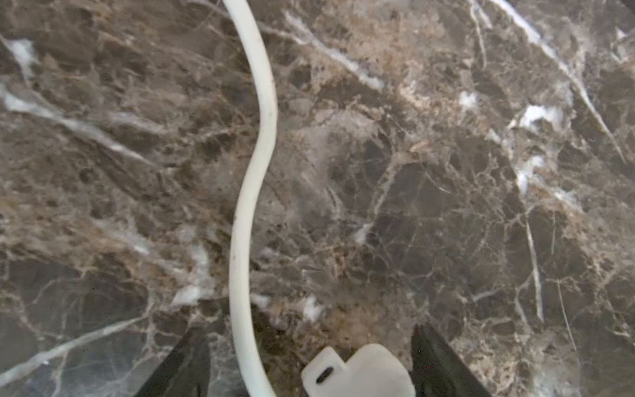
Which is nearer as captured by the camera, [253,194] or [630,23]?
[253,194]

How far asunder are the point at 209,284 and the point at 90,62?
0.081m

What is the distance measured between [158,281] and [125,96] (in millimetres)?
60

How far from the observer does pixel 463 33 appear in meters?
0.140

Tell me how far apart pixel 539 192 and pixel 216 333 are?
0.493 feet

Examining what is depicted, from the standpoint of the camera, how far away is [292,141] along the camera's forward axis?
0.400 ft

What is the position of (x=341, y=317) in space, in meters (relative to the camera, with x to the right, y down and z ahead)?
(0.009, 0.042, 0.130)

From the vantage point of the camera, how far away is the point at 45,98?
0.100 meters

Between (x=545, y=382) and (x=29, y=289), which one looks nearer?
(x=29, y=289)

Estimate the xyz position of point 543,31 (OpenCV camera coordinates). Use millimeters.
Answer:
(109, -76, 152)

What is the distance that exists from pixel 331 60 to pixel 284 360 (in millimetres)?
107

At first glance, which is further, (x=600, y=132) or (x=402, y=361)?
(x=600, y=132)

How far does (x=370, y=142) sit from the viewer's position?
0.130 metres

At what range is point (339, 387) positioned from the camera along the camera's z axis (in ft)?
0.392

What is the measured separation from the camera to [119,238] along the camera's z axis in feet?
0.354

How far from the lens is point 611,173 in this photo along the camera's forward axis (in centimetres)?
16.5

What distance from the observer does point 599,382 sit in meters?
0.166

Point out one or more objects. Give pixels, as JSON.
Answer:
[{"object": "white cord", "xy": [251, 194]}]
